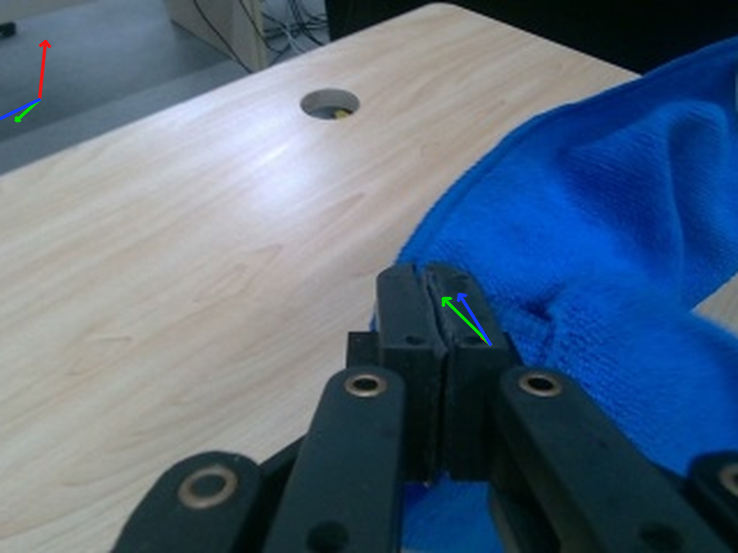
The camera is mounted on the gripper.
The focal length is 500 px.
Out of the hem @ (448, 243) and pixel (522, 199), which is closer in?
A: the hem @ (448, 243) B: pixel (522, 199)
A
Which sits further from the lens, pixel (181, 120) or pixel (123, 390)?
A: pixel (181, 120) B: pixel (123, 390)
A
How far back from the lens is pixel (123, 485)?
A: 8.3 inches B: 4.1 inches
A
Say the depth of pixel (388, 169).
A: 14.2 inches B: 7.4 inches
A
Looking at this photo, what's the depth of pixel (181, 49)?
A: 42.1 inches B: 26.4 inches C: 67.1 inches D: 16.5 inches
C
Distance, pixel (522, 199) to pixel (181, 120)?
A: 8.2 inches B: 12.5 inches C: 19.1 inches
B
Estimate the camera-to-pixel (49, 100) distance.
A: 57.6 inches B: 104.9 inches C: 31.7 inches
A
